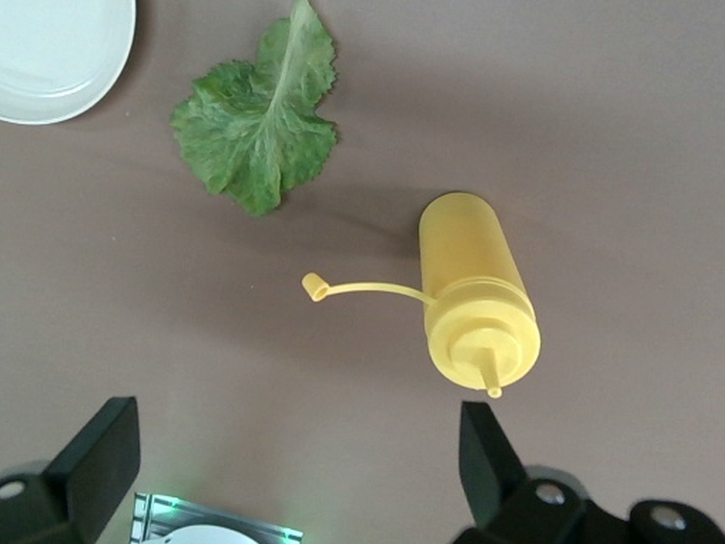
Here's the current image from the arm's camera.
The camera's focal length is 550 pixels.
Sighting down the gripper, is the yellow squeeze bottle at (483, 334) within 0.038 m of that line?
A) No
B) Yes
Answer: A
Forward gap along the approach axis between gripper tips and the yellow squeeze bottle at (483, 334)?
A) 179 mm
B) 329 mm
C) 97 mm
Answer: C
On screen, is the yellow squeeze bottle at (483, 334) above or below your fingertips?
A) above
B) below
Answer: A
